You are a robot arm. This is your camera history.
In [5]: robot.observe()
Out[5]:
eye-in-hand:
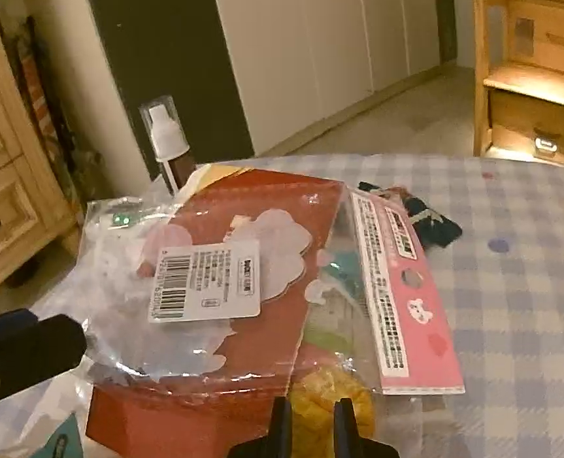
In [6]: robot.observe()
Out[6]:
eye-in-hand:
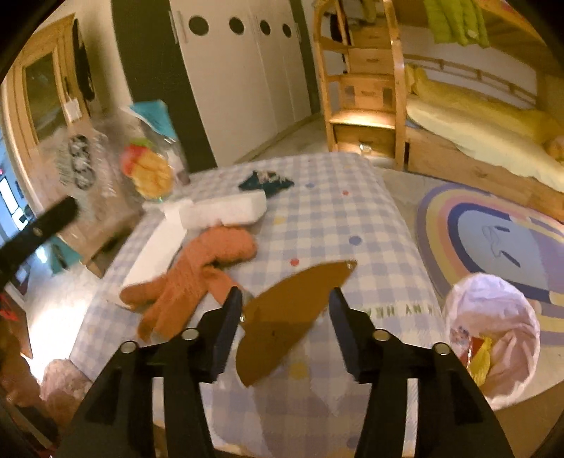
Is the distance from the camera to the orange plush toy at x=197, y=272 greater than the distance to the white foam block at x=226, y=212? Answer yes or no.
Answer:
No
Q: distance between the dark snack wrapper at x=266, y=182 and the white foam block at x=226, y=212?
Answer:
Looks like 0.103 m.
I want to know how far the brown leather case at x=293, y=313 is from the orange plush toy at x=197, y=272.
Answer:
About 0.105 m apart.
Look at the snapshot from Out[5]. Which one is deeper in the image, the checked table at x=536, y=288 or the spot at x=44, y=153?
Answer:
The spot at x=44, y=153 lies farther out.
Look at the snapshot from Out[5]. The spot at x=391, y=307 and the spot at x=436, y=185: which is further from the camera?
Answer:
It's the spot at x=436, y=185.
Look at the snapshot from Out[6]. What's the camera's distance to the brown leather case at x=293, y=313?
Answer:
Approximately 0.169 m.
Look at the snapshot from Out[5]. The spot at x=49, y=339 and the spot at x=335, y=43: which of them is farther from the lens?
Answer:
The spot at x=335, y=43 lies farther out.
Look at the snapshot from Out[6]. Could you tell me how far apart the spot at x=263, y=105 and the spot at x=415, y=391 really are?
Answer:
Around 1.867 m.
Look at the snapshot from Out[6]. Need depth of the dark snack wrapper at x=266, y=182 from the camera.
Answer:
Close to 0.323 m.
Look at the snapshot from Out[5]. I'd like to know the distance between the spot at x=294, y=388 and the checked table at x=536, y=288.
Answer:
They're about 0.165 m apart.
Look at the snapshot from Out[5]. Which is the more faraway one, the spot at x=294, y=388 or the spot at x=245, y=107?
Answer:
the spot at x=245, y=107
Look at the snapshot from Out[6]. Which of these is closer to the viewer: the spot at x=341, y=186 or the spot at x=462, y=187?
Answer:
Going with the spot at x=341, y=186.
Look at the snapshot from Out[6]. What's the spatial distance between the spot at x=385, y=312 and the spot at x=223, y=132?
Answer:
Around 1.439 m.
